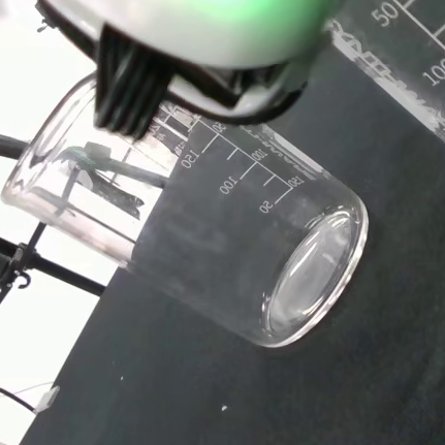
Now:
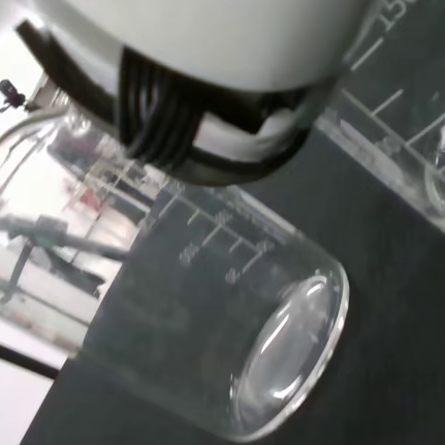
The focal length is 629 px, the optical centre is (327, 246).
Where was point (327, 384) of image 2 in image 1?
[344, 303]
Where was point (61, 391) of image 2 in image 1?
[109, 302]
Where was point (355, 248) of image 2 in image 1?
[376, 186]
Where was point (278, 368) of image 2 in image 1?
[303, 289]
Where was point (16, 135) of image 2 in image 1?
[85, 85]
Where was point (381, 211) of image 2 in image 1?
[401, 153]
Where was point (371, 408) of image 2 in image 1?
[378, 323]
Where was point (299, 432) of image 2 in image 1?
[319, 341]
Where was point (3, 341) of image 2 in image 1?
[54, 257]
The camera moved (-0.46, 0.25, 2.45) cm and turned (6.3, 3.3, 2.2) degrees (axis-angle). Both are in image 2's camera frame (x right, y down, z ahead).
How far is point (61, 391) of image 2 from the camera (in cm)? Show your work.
In image 1: (109, 302)
Lens distortion: small
Corrected for the turn = (109, 302) rotated by (-6.3, -3.3, -2.2) degrees = (67, 384)
Shift in y = 384 - 391 = -7 px, too small to triangulate
Depth by eye ≈ 47.3 cm
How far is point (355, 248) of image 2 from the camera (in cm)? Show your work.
In image 1: (376, 186)
Lens distortion: small
Corrected for the turn = (376, 186) rotated by (-6.3, -3.3, -2.2) degrees = (339, 254)
Shift in x = 339 - 355 = -16 px
Pixels from centre = 339 - 327 = 12 px
Depth = (focal length · move right - pixels from centre · move ahead) / shift = (629 · (-0.46) - 12 · 2.45) / (-16) = (-289.34 - 29.4) / (-16) = -318.74 / (-16) = 19.9 cm
